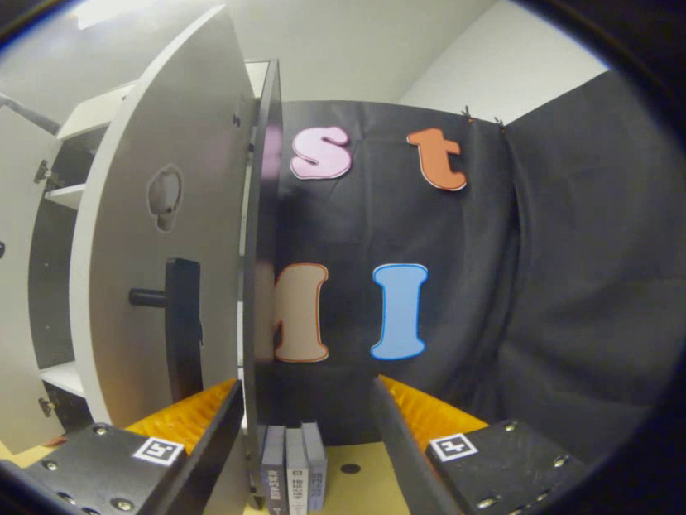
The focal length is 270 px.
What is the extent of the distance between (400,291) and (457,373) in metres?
0.394

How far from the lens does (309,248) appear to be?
2.469 feet

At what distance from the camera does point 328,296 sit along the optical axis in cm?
73.8

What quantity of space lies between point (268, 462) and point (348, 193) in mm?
796

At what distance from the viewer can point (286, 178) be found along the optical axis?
787 millimetres

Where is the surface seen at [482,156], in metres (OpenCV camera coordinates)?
(0.557, -0.443, 0.868)

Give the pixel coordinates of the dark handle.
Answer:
[182, 328]

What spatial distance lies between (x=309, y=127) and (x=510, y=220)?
807mm

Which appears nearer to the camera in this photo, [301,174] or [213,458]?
[213,458]

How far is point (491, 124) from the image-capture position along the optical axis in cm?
92.4

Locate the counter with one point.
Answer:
[352, 498]

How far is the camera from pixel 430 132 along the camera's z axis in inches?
34.34

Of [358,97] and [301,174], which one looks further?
[358,97]

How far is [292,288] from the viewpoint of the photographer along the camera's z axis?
0.713 metres

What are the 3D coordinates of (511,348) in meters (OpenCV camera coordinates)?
(0.600, 0.339, 0.736)

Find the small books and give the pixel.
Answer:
[294, 482]

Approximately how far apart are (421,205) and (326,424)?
2.785 ft

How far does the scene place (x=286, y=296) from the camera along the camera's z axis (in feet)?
2.318

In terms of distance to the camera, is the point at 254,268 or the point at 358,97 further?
the point at 358,97

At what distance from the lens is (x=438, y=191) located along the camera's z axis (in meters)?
0.826
